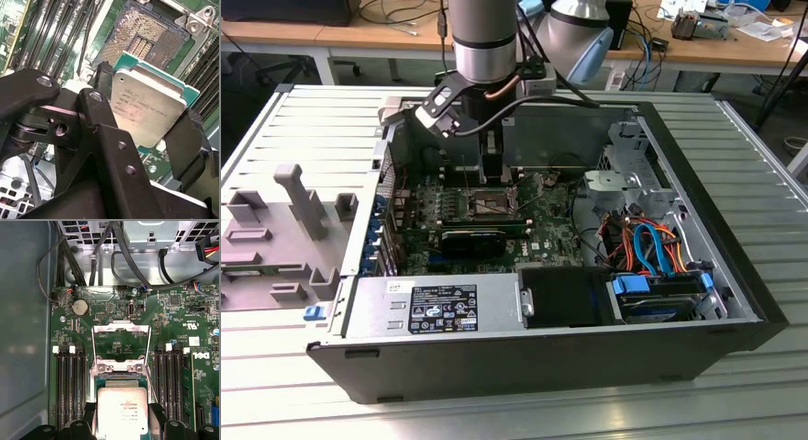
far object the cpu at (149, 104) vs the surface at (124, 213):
the cpu at (149, 104)
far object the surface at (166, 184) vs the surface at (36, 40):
the surface at (166, 184)
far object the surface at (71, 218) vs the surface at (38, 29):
the surface at (38, 29)
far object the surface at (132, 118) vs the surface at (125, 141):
the surface at (132, 118)
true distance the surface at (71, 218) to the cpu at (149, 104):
9.3 cm
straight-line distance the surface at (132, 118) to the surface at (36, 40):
10.1 cm
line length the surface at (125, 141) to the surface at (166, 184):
20.2 cm
